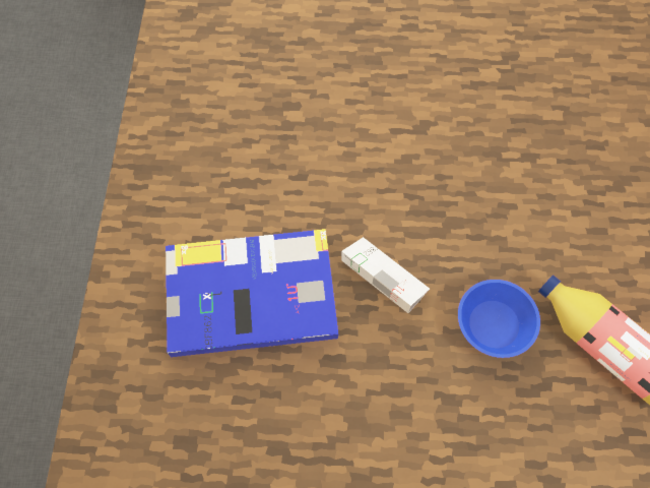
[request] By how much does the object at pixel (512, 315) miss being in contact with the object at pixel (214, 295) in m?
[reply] 0.157
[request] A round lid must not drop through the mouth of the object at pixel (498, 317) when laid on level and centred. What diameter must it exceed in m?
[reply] 0.098
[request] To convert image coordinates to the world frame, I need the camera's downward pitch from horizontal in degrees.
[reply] 66
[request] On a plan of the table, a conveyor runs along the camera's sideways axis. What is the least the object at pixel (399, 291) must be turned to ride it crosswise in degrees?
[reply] 47
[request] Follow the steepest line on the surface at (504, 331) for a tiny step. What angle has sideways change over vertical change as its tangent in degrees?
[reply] 90
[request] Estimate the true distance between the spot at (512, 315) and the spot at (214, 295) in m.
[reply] 0.402
